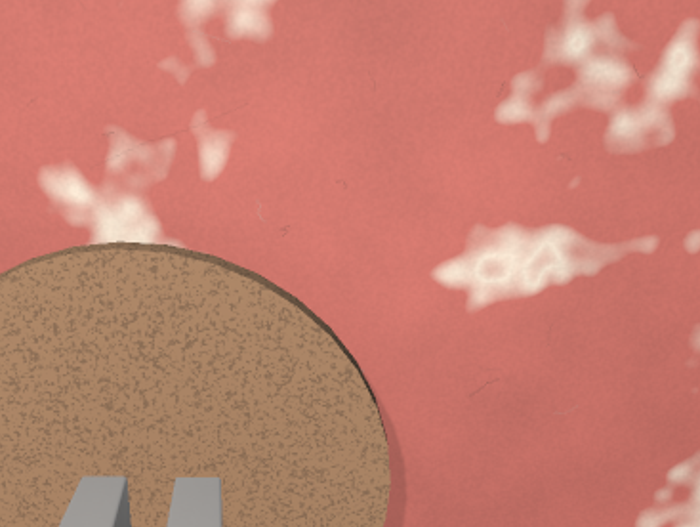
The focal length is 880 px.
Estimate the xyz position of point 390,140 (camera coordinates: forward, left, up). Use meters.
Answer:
(0.151, -0.006, 0.020)

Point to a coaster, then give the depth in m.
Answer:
[149, 413], 0.162 m

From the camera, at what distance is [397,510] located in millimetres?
177

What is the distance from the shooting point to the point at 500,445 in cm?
17.3

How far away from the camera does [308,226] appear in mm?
155

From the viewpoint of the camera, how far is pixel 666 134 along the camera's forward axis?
0.153m

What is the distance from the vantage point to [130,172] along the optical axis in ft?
0.493

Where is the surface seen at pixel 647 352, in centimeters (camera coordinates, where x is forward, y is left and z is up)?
(16.7, -5.4, -1.7)

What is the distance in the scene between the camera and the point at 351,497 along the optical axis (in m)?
0.171

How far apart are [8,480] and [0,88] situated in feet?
0.246

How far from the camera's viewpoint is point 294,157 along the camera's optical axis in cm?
15.1

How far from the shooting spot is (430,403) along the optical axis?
0.554ft
